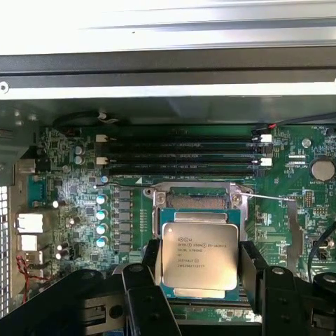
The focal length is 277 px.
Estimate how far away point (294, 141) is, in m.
0.253
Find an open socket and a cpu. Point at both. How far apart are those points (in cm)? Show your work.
Open socket: at (194, 200), depth ≈ 25.5 cm
Cpu: at (200, 257), depth ≈ 14.2 cm
Difference in the image plane ≈ 1.8 cm
Depth difference = 25.5 − 14.2 = 11.3 cm
Total distance = √(difference in the image plane² + depth difference²) = √(1.8² + 11.3²) = 11.4 cm
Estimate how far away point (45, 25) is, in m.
0.111
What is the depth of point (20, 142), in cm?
21.2
